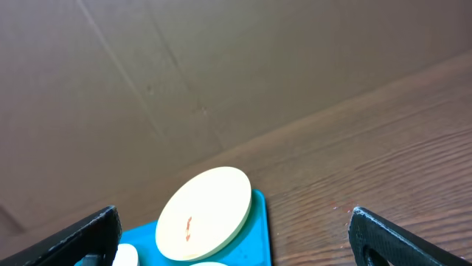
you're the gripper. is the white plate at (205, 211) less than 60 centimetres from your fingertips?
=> yes
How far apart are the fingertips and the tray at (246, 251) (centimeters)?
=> 26 centimetres
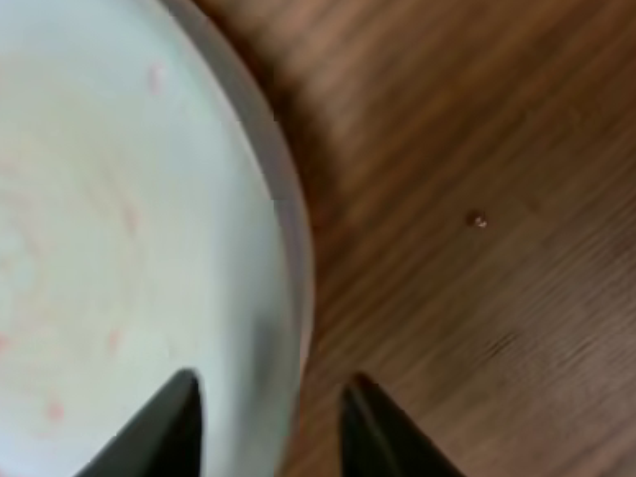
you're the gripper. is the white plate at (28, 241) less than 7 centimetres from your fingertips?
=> no
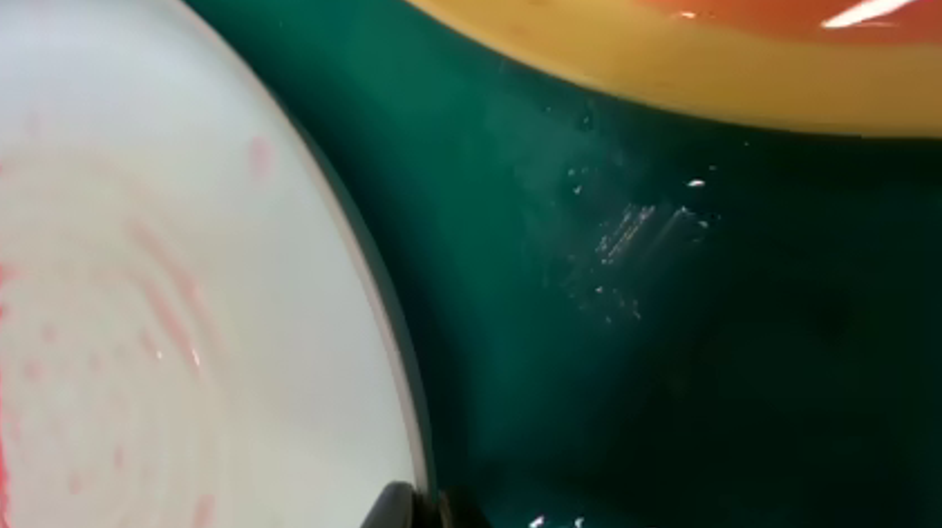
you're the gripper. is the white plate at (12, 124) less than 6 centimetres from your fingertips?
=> no
